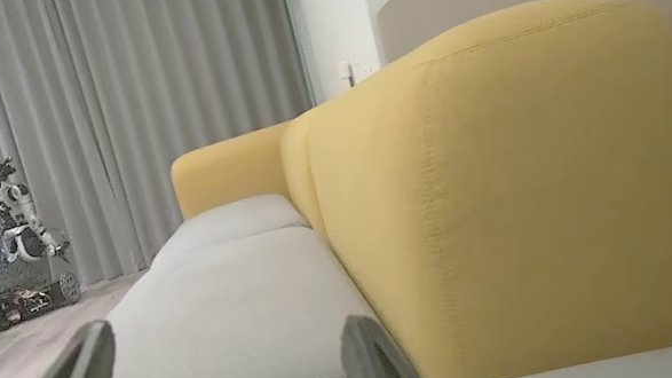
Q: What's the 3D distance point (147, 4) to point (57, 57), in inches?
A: It's about 27 inches.
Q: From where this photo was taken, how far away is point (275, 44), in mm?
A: 3789 millimetres from the camera.
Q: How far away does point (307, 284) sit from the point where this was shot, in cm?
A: Estimated at 98 centimetres.
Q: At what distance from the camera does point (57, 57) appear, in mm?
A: 3595 millimetres.
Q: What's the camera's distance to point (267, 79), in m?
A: 3.79 metres from the camera.
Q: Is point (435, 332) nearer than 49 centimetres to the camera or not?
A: No.
